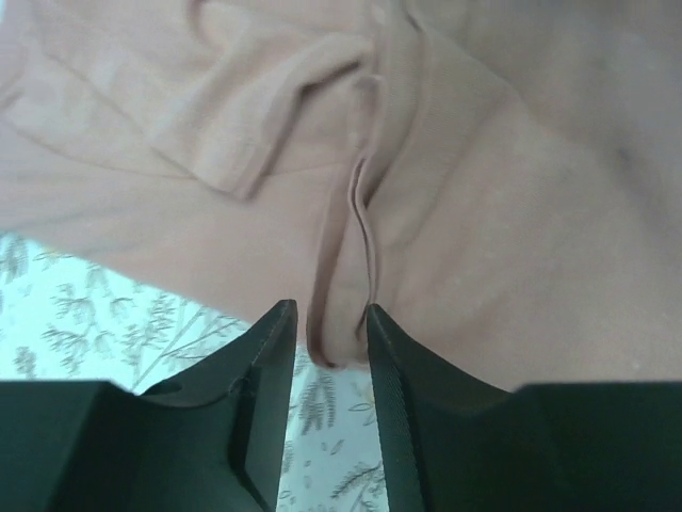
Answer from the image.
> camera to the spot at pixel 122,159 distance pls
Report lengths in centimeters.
About 21.6 centimeters from the camera.
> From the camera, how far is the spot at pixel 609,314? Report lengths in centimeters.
It's roughly 14.6 centimeters from the lens.
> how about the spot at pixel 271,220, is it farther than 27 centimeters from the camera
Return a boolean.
False
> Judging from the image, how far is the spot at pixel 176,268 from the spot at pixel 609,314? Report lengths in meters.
Looks like 0.190 meters.
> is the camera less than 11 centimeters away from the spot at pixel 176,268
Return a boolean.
False
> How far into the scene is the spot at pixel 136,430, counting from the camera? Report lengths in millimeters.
The spot at pixel 136,430 sits about 38 millimeters away.
